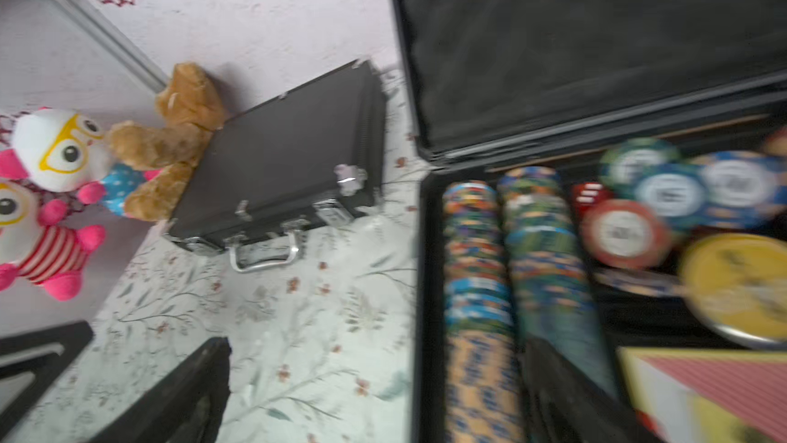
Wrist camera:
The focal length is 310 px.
How far sideways must you move the gripper to be aligned with the slim black case at pixel 269,182?
1. right by 5.0 inches
2. left by 5.0 inches
2
How far left/right must the TCP travel to sit in line with the curved silver handle at pixel 293,233?
1. left by 3.8 inches
2. right by 3.8 inches
1
How far does the hand need to go straight ahead to be even with the curved silver handle at pixel 293,233?
1. 8.9 inches
2. 17.1 inches
3. 32.6 inches
4. 62.2 inches
1
What's the depth to the silver latch at pixel 330,208?
1. 22.1 inches
2. 12.4 inches
2
How far is the slim black case at pixel 269,182 beyond where the jaws currently end, along the gripper axis?
1. 10.0 inches
2. 6.7 inches
3. 4.4 inches
1
How much do the fingers need to go left or right to get in line with the silver latch at pixel 330,208?
1. right by 2.0 inches
2. left by 2.0 inches
2
